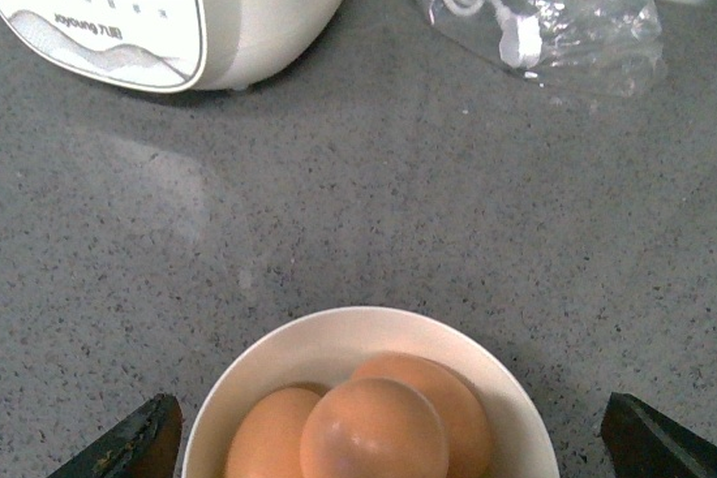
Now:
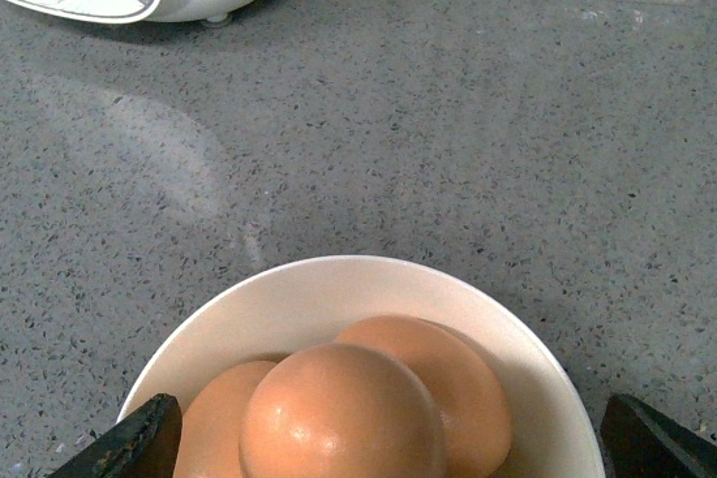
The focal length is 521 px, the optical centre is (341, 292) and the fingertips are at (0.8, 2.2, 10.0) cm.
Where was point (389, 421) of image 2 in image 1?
[413, 433]
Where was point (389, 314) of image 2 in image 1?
[396, 353]
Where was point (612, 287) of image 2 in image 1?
[569, 333]
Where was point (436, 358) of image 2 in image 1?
[437, 390]
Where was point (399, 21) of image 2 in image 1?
[397, 98]
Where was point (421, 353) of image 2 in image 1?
[427, 386]
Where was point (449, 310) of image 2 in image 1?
[444, 352]
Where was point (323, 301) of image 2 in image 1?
[345, 342]
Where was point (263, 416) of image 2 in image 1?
[321, 429]
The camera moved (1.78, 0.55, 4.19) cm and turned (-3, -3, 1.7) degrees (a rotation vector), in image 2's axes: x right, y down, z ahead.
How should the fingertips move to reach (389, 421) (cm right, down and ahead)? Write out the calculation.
Same point in image 1: (413, 433)
Lens distortion: small
Corrected for the turn = (413, 433) rotated by (3, 3, -1.7) degrees = (444, 403)
Parallax in x = 444 - 389 = 55 px
Pixels from centre = 444 - 341 = 103 px
Depth = (focal length · move right - pixels from centre · move ahead) / parallax = (521 · 1.78 - 103 · 4.19) / 55 = (927.38 - 431.57) / 55 = 495.81 / 55 = 9.0 cm
Right of the camera = (x - centre x) · depth / focal length = (389 - 341) · 9.0 / 521 = 0.8 cm
Down from the camera = (y - centre y) · depth / focal length = (421 - 292) · 9.0 / 521 = 2.2 cm
From the fingertips = (right, down, depth) - fingertips = (0.8, 2.2, 9.0) - (0.8, 2.2, 10.0) = (0.0, 0.0, -1.0) cm
Is that point where the fingertips would close? yes
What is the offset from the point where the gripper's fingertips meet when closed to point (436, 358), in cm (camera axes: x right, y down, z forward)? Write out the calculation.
Same point in image 1: (437, 390)
Lens distortion: small
Corrected for the turn = (437, 390) rotated by (3, 3, -1.7) degrees = (467, 360)
Parallax in x = 467 - 436 = 31 px
Pixels from centre = 467 - 341 = 126 px
Depth = (focal length · move right - pixels from centre · move ahead) / parallax = (521 · 1.78 - 126 · 4.19) / 31 = (927.38 - 527.94) / 31 = 399.44 / 31 = 12.9 cm
Right of the camera = (x - centre x) · depth / focal length = (436 - 341) · 12.9 / 521 = 2.4 cm
Down from the camera = (y - centre y) · depth / focal length = (358 - 292) · 12.9 / 521 = 1.6 cm
From the fingertips = (right, down, depth) - fingertips = (2.4, 1.6, 12.9) - (0.8, 2.2, 10.0) = (1.6, -0.6, 2.9) cm
Is that point where the fingertips would close? no
